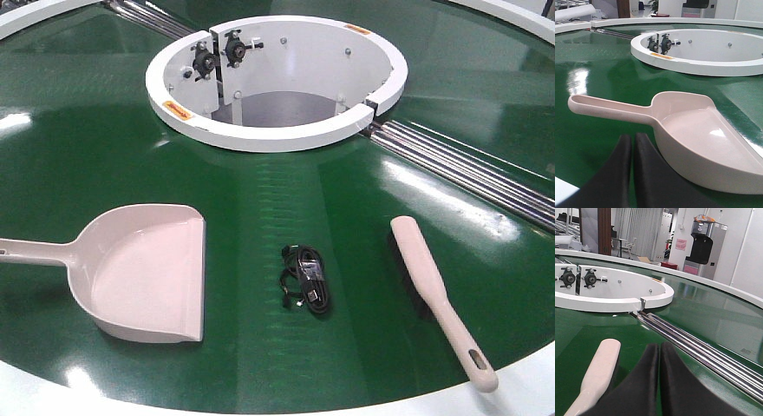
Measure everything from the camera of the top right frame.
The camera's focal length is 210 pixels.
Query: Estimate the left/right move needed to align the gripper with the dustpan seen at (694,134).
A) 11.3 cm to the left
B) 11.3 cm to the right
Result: B
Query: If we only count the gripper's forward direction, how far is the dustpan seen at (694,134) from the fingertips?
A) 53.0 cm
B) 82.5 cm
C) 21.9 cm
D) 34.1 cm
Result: C
